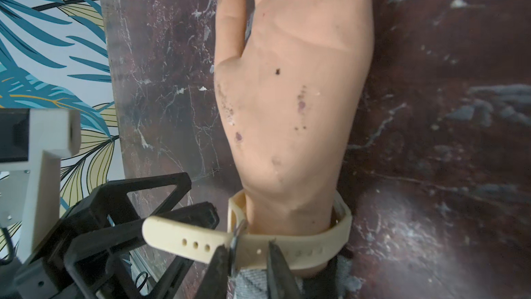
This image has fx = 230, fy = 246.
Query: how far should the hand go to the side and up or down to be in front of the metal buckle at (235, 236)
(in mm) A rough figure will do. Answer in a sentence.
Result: To point right at the metal buckle at (235, 236), I need to shift 5 mm left and 7 mm up.
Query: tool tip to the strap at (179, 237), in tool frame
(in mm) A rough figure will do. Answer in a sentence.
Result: To bring the fingertips to the strap at (179, 237), the gripper must move 29 mm left, 3 mm up and 6 mm forward.
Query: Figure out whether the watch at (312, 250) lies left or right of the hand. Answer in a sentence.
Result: With the gripper as reference, the watch at (312, 250) sits to the right.
